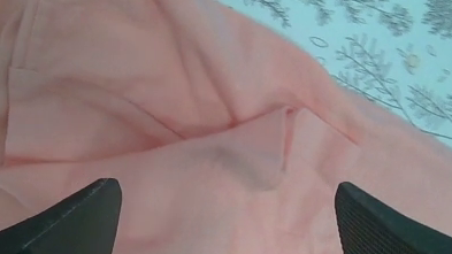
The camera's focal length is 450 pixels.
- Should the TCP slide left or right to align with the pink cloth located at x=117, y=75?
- left
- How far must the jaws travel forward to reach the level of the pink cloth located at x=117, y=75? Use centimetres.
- about 9.0 centimeters
